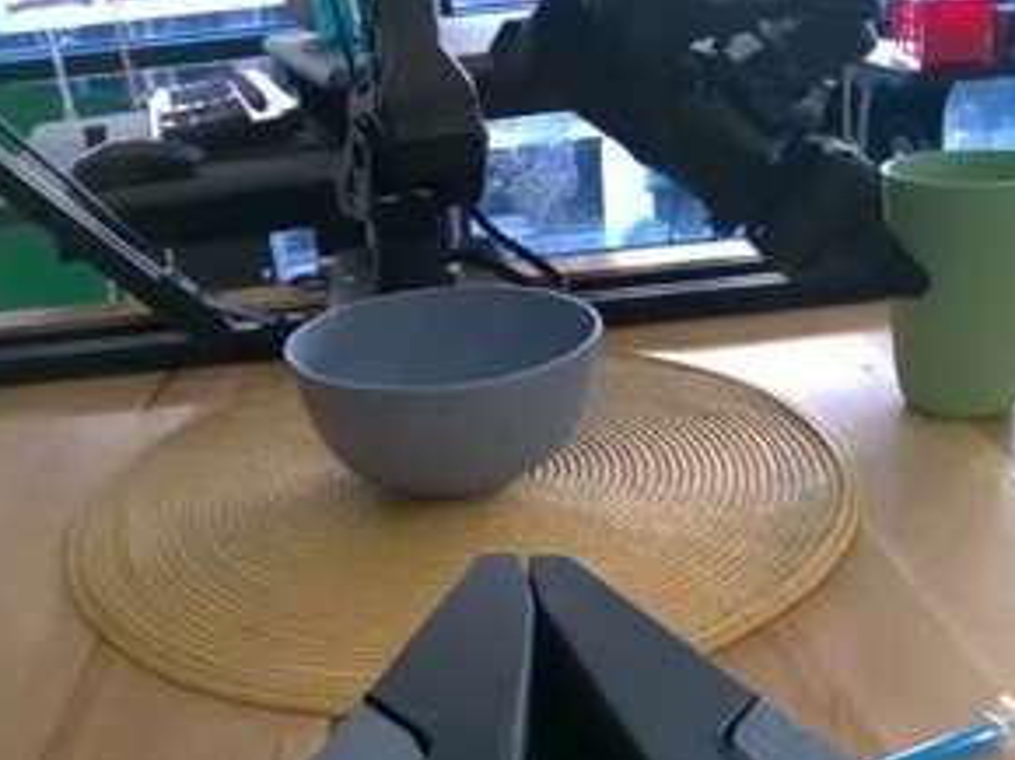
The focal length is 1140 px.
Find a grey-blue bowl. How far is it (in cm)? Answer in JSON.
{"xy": [484, 408], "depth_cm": 46.6}
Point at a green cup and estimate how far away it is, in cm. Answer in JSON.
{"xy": [974, 204], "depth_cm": 52.0}
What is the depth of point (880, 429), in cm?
56.6
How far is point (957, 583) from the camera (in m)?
0.43
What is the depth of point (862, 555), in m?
0.46
